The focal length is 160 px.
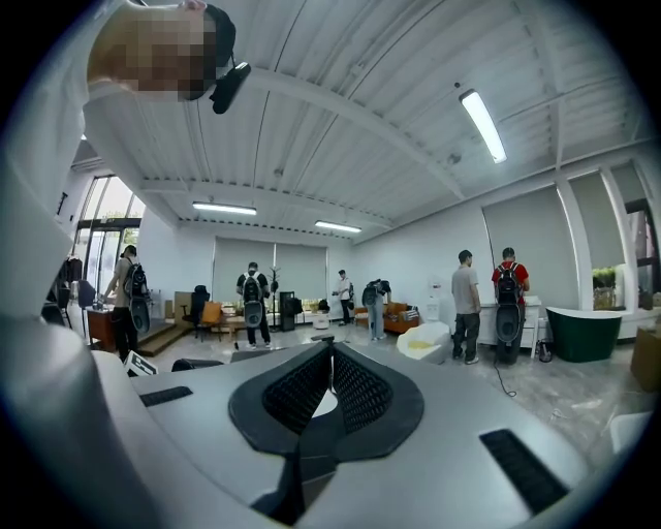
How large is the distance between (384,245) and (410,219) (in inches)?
42.31

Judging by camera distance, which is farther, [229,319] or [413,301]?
[413,301]

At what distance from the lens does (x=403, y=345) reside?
207.3cm

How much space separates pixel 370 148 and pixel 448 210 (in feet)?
7.43

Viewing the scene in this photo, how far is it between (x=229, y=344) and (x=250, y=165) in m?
3.14

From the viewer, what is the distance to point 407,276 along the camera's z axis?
11.695ft

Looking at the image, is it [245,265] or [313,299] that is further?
[313,299]

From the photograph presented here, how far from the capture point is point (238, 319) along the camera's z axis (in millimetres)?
2997

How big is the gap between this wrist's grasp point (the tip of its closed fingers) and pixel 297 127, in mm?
2047

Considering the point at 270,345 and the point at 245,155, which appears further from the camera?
the point at 270,345

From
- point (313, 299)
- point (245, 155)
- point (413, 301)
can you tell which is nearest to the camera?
point (245, 155)

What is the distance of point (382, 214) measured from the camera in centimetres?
350.5

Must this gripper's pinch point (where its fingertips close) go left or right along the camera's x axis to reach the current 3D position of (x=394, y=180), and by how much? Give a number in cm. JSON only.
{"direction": "right", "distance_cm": 99.4}

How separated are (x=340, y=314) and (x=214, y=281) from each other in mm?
3811

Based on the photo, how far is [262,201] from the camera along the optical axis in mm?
2582

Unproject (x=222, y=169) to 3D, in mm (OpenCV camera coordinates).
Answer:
(-1648, -1427, 1802)

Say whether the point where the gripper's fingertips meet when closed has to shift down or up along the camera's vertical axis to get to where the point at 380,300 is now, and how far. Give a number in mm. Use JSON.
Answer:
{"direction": "down", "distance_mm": 612}

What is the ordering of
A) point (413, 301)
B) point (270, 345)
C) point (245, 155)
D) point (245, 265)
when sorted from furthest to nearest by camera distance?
point (245, 265), point (413, 301), point (270, 345), point (245, 155)

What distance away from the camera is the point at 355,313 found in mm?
4219

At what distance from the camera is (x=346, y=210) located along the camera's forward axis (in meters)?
3.20

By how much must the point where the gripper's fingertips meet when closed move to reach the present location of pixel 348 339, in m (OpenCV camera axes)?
(0.314, 1.478, 2.963)

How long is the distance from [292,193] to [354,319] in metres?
3.90

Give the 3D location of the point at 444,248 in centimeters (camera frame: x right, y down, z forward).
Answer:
(231.3, -37.0, 284.7)

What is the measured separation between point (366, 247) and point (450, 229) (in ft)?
8.17

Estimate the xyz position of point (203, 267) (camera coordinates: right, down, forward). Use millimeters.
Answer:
(-3443, 24, 3433)

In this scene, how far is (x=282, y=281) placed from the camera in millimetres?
4437

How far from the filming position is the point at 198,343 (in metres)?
2.26
